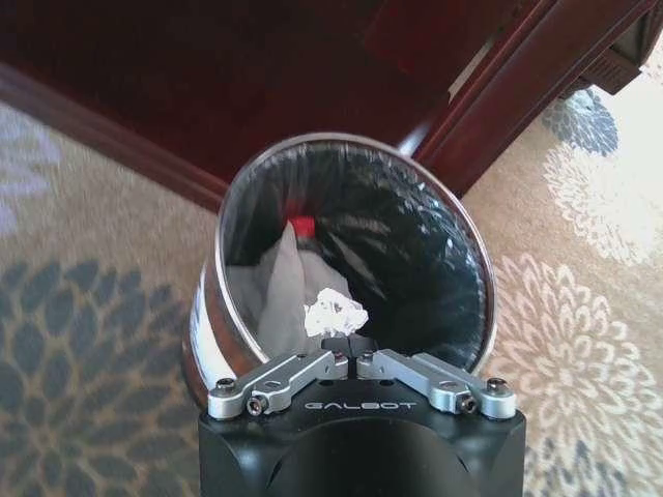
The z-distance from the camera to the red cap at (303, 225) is 42.9 centimetres.
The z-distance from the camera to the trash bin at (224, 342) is 28.9 centimetres.
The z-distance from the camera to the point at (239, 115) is 56.5 centimetres.
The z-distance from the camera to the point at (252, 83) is 59.9 centimetres.
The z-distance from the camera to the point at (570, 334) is 74.0 centimetres.
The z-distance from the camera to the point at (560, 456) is 61.7 centimetres.
